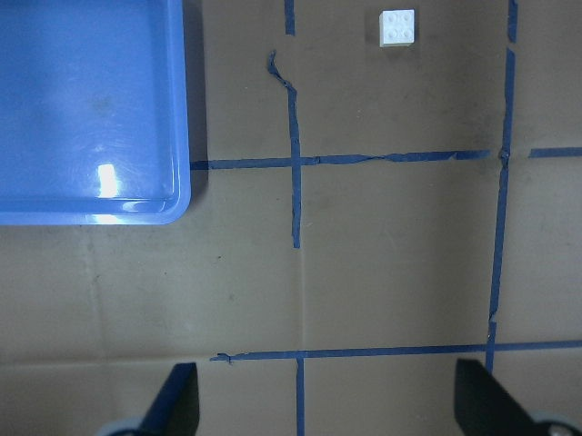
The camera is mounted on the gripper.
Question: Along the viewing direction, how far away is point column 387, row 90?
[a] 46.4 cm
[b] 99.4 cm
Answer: a

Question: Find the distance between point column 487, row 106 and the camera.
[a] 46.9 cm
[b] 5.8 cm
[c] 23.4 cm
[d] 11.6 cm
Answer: a

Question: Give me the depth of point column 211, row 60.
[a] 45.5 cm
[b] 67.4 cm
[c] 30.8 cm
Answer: a

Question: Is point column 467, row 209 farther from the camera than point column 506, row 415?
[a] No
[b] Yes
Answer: b

